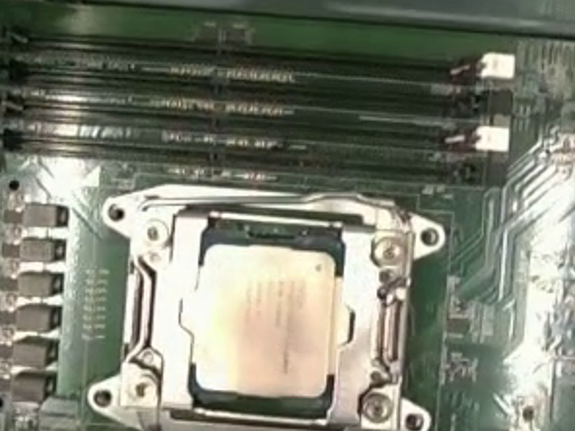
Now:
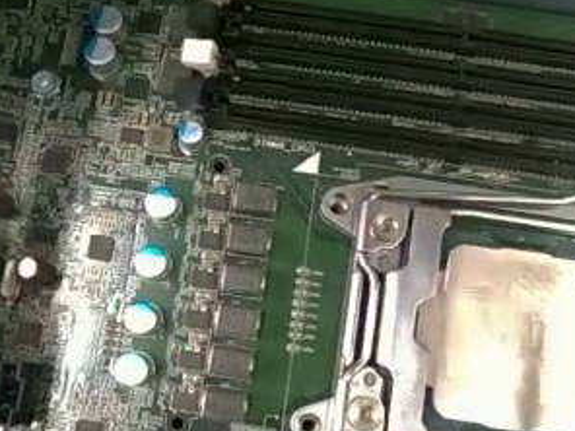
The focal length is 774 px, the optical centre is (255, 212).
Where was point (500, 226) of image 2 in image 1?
[252, 224]
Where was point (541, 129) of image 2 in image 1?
[293, 131]
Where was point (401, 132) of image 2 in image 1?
[169, 145]
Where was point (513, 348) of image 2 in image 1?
[263, 328]
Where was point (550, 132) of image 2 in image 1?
[301, 134]
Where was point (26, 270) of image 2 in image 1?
out of view
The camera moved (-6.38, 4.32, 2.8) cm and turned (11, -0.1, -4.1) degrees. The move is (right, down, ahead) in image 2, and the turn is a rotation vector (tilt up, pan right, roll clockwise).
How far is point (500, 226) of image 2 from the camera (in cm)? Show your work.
Same point in image 1: (252, 224)
Lens distortion: small
Corrected for the turn = (252, 224) rotated by (-11, 0.1, 4.1) degrees = (247, 375)
Parallax in x = 247 - 500 = -253 px
Pixels from centre = 247 - 255 = -8 px
Depth = (focal length × move right - pixels from centre × move ahead) / parallax = (774 × (-6.38) - (-8) × 2.8) / (-253) = (-4938.12 - (-22.4)) / (-253) = -4915.72 / (-253) = 19.4 cm
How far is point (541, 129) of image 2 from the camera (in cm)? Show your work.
Same point in image 1: (293, 131)
Lens distortion: small
Corrected for the turn = (293, 131) rotated by (-11, 0.1, 4.1) degrees = (295, 283)
Parallax in x = 295 - 541 = -246 px
Pixels from centre = 295 - 255 = 40 px
Depth = (focal length × move right - pixels from centre × move ahead) / parallax = (774 × (-6.38) - 40 × 2.8) / (-246) = (-4938.12 - 112) / (-246) = -5050.12 / (-246) = 20.5 cm
